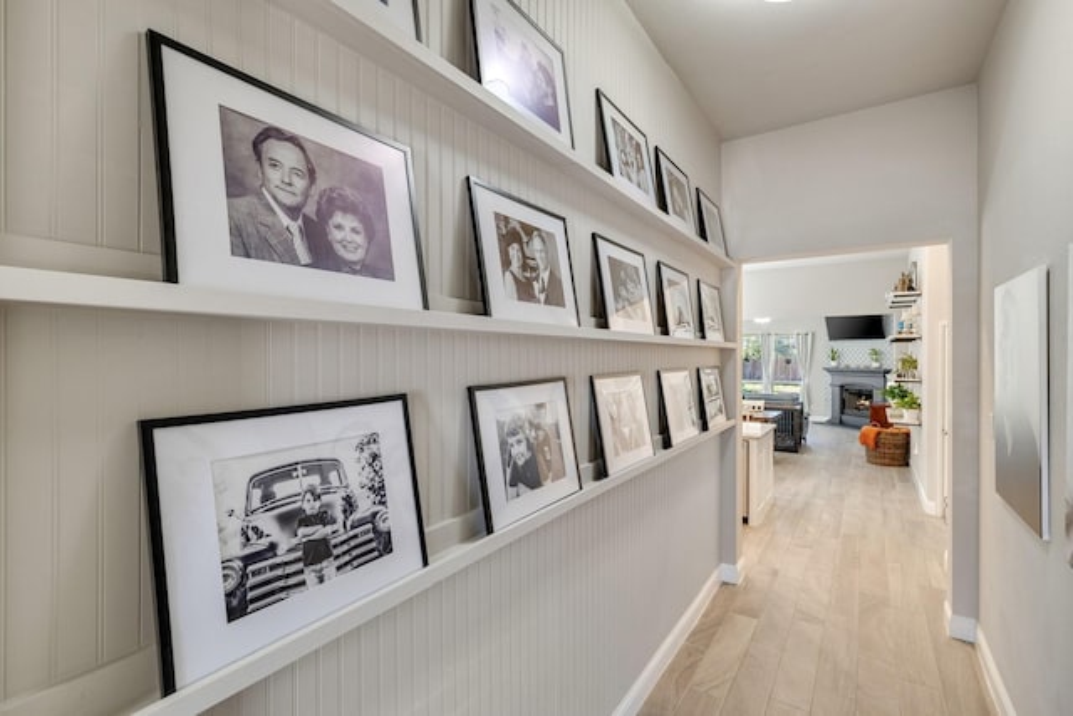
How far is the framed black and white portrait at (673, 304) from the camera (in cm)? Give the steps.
Edges: (671, 265), (680, 338)
Real size ≈ 35.5 cm
Size in pixels = √((680 − 671)² + (338 − 265)²) = 74 px
Focal length ≈ 510 px
Depth = focal length × real size / size in pixels = 510 × 35.5 / 74 = 244.7 cm
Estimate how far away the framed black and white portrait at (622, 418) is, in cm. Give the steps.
Edges: (615, 374), (630, 467)
Real size ≈ 35.0 cm
Size in pixels = √((630 − 615)² + (467 − 374)²) = 94 px
Depth = focal length × real size / size in pixels = 510 × 35.0 / 94 = 189.9 cm
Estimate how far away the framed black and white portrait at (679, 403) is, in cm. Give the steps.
Edges: (665, 369), (677, 446)
Real size ≈ 37.5 cm
Size in pixels = √((677 − 665)² + (446 − 369)²) = 78 px
Depth = focal length × real size / size in pixels = 510 × 37.5 / 78 = 245.2 cm
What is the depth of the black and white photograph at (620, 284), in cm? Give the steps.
Edges: (592, 233), (654, 334)
Real size ≈ 45.3 cm
Size in pixels = √((654 − 592)² + (334 − 233)²) = 119 px
Depth = focal length × real size / size in pixels = 510 × 45.3 / 119 = 194.1 cm
